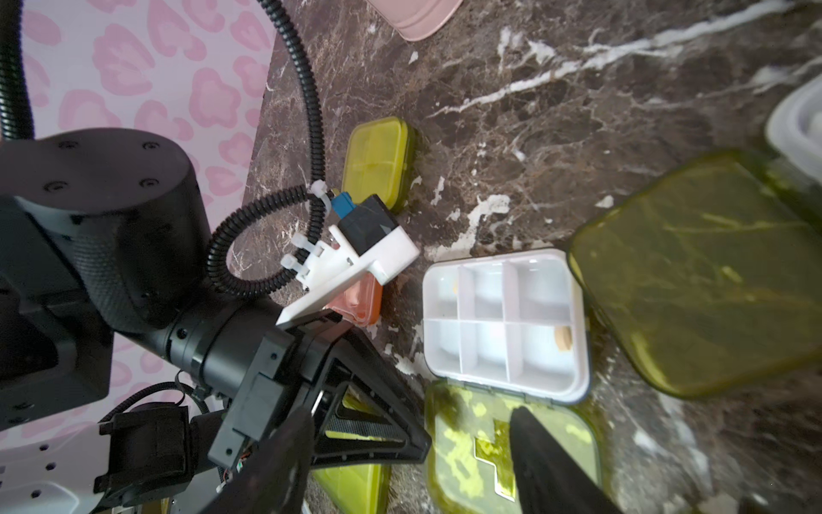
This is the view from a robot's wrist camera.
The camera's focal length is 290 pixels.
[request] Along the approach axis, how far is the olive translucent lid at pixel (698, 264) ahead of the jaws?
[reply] 40 mm
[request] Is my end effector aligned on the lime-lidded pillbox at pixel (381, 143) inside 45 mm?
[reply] no
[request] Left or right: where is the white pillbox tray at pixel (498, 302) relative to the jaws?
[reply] right
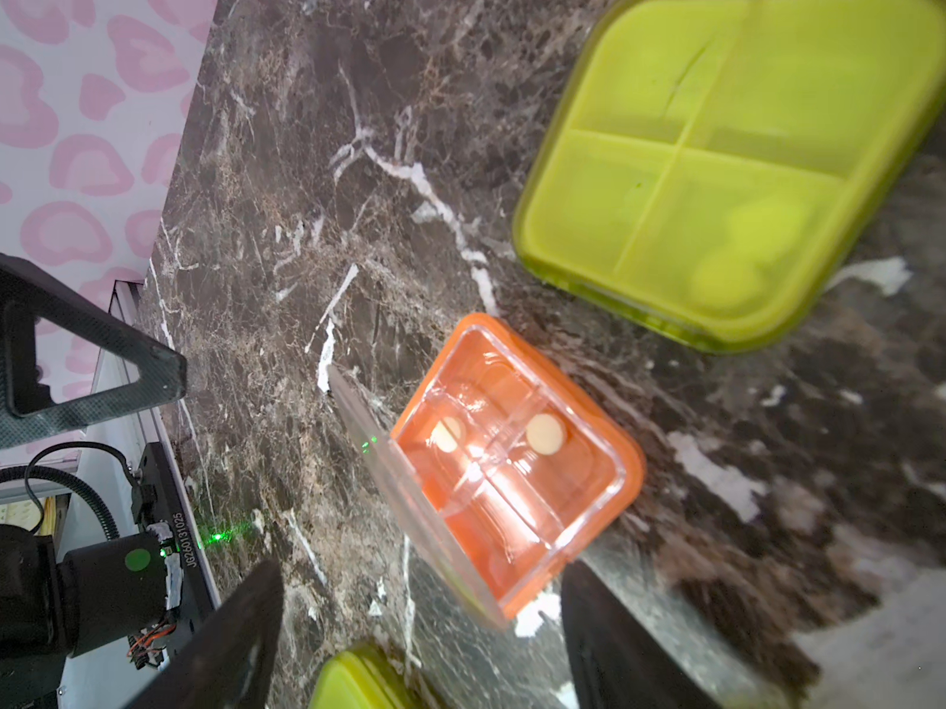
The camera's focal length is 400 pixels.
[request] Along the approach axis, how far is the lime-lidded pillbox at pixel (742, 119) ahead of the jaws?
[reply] 31 mm
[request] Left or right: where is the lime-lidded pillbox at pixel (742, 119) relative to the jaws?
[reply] right
